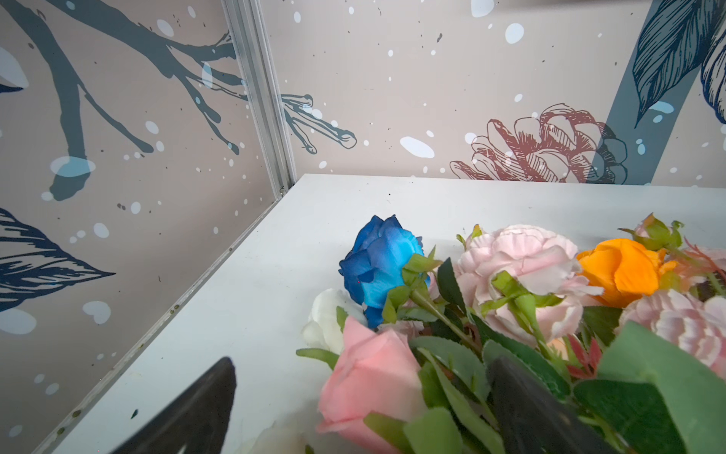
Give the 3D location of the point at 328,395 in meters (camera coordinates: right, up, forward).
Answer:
(-0.016, -0.075, 0.124)

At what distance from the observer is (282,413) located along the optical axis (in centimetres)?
18.7

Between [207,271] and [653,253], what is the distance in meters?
0.505

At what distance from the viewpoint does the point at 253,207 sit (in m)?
0.480

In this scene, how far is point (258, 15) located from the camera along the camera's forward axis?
1.317 feet

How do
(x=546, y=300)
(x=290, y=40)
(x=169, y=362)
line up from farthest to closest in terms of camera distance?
(x=290, y=40) → (x=169, y=362) → (x=546, y=300)

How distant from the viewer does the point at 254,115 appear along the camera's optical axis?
18.03 inches

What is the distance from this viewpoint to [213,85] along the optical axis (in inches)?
14.68

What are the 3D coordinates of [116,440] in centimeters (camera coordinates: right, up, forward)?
(-17.3, -14.0, 18.2)

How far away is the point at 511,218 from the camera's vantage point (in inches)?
14.05

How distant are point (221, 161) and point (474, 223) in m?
0.390

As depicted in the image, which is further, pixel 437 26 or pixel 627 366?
pixel 437 26

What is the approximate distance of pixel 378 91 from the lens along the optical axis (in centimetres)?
43.2

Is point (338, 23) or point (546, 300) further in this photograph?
point (338, 23)

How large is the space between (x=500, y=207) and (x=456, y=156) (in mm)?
126

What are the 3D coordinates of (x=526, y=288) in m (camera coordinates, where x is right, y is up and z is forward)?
(0.093, -0.033, 0.147)

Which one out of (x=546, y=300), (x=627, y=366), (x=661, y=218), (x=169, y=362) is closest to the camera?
(x=627, y=366)

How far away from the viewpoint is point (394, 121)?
0.452 meters

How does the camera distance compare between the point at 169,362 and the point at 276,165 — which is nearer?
the point at 169,362

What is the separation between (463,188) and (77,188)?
476 mm

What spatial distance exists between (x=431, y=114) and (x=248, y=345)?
1.337 feet

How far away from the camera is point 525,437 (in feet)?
0.259

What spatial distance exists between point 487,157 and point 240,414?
47.0cm
